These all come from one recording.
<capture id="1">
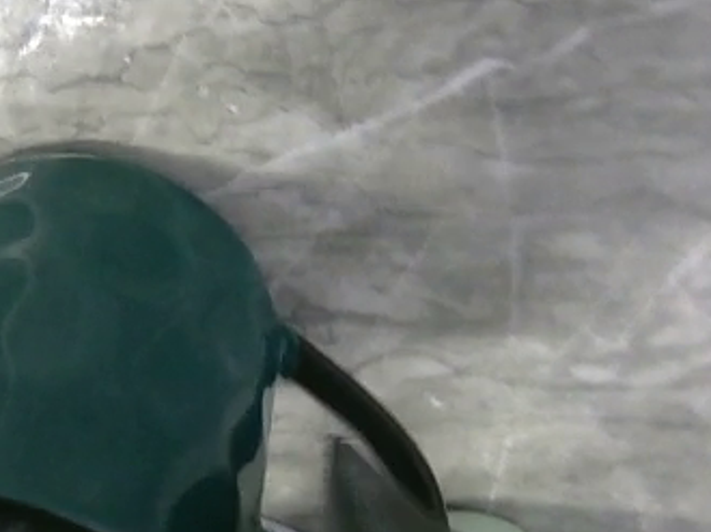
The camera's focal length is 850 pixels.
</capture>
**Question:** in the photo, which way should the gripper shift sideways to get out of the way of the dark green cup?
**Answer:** right

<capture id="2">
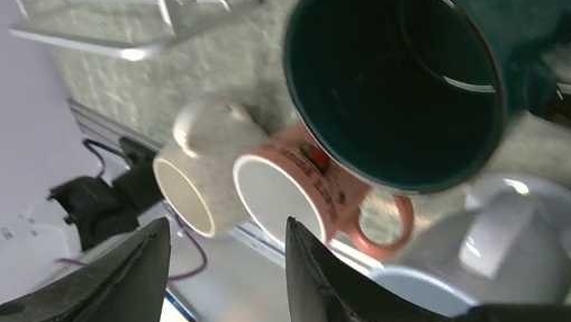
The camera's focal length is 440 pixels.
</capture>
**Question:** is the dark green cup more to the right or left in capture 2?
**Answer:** right

